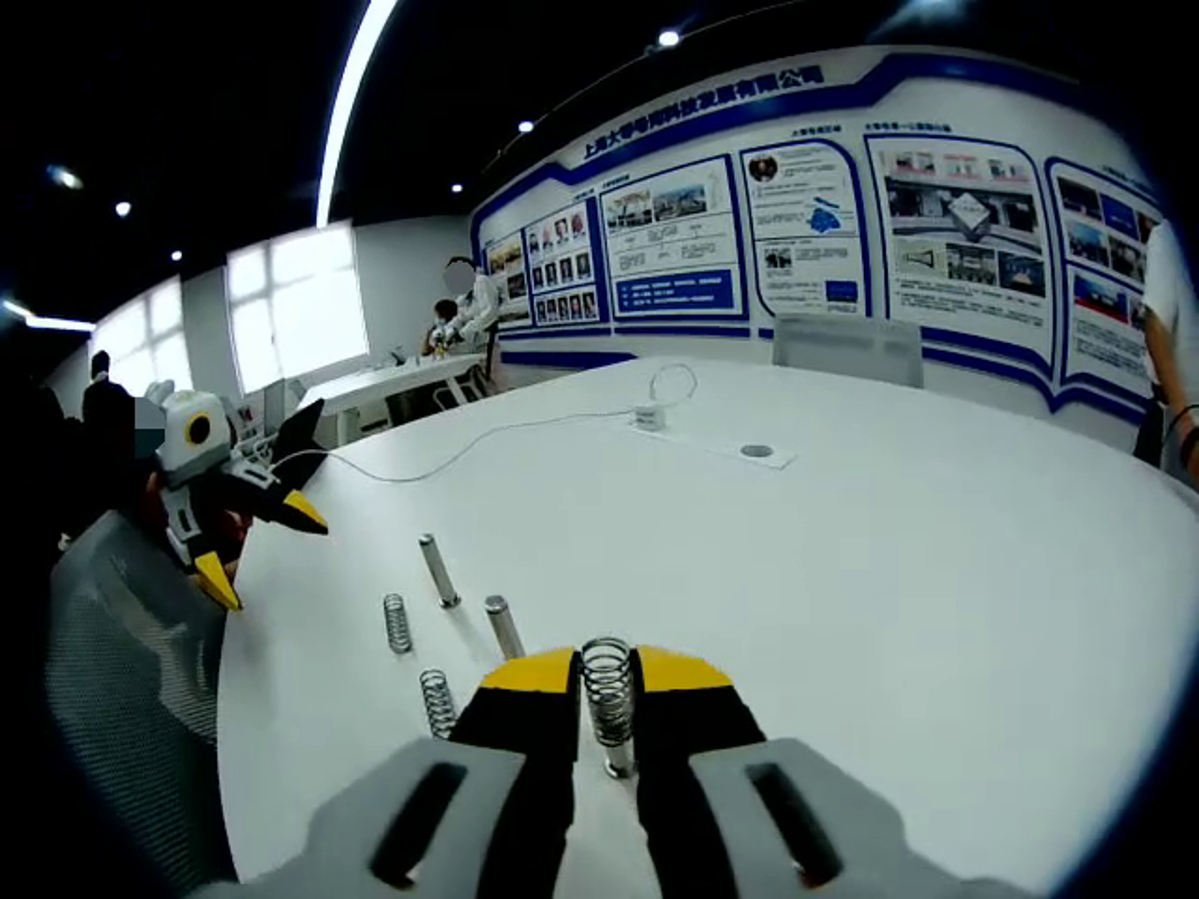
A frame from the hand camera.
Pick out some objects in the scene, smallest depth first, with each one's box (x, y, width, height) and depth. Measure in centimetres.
1. metal pin: [603, 740, 34, 39], 13.3 cm
2. metal pin: [485, 596, 40, 63], 17.5 cm
3. metal pin: [420, 534, 41, 75], 25.6 cm
4. gray mesh chair: [774, 313, 150, 75], 81.8 cm
5. white desk: [300, 354, 185, 92], 179.2 cm
6. gray mesh chair: [433, 365, 54, 47], 251.0 cm

